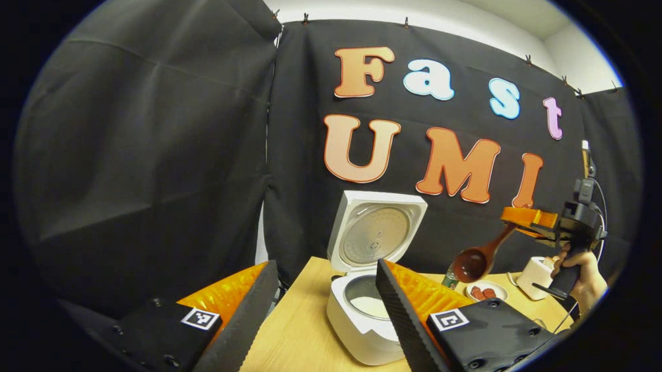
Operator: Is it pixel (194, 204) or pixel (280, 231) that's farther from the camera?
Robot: Pixel (280, 231) is deeper.
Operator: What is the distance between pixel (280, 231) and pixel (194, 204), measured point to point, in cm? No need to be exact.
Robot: Approximately 57cm.
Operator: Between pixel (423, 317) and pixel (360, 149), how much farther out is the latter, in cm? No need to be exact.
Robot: 85cm farther.
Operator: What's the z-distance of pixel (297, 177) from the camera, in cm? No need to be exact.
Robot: It's about 104cm away.
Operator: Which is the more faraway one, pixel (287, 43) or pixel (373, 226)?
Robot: Pixel (287, 43) is deeper.
